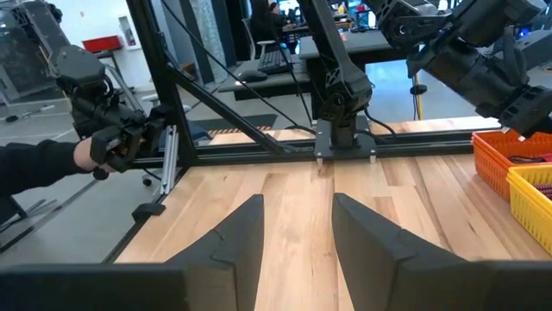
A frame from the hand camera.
Am I, at my fingertips, closer than 33 cm to the orange basket located at 493,150? (Y/N)
N

Gripper needs to go left or right to reach the yellow basket located at 530,202?
right

How far in the gripper's pointing direction does the yellow basket located at 530,202 lie beyond the fingertips in centimeters? Number only.
20.1

